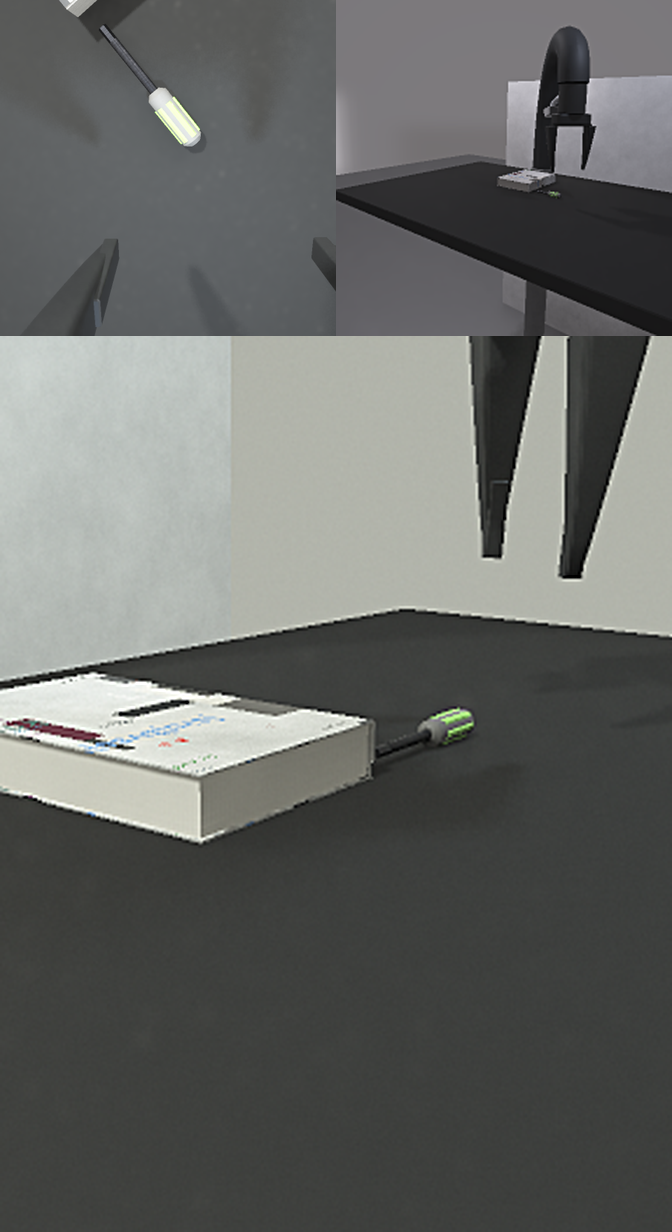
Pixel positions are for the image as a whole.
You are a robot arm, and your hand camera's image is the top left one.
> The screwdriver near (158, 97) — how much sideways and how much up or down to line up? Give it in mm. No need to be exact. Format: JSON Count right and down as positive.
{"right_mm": -26, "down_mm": -57}
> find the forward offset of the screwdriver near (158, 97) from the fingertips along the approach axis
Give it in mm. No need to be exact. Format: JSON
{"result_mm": 73}
